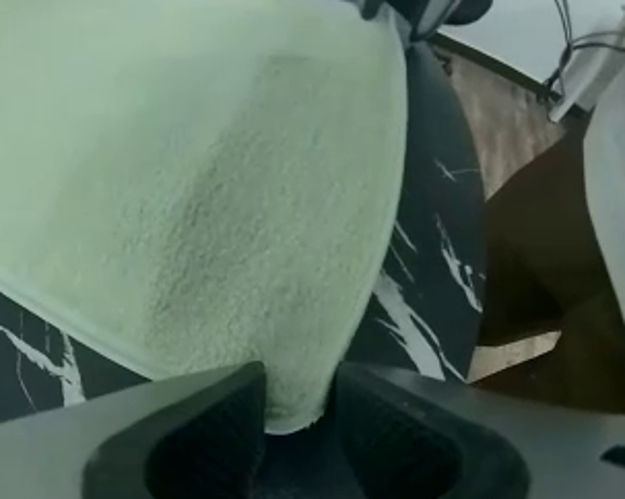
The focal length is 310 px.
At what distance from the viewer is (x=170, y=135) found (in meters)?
0.144

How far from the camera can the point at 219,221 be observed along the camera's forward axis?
0.448ft

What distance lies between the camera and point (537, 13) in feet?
3.776

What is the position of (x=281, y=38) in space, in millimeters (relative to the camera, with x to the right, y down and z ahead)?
(-21, -151, 192)

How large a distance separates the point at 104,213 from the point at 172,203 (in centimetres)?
3.5

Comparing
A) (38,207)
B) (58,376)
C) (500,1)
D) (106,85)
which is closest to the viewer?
(58,376)

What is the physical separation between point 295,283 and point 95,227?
9.8 cm

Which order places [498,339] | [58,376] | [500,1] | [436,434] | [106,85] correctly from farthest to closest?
[500,1]
[498,339]
[106,85]
[58,376]
[436,434]

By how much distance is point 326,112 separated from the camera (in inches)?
6.55

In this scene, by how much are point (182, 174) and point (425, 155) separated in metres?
0.136

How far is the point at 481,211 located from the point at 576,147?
167 mm

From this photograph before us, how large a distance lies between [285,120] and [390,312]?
11.1cm

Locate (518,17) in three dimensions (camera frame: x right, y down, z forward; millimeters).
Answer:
(1110, -1182, 1209)

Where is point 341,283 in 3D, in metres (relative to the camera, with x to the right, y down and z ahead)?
(0.013, 0.015, 0.137)

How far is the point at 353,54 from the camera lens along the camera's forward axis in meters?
0.197

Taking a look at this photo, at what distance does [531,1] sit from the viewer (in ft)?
3.658

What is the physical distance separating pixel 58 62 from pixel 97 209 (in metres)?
0.130

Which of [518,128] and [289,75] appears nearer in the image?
[289,75]

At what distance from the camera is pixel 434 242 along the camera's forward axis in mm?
150

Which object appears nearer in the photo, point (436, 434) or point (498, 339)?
point (436, 434)

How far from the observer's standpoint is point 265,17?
0.665 ft

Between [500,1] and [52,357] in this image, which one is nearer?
[52,357]

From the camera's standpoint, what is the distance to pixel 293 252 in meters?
0.138
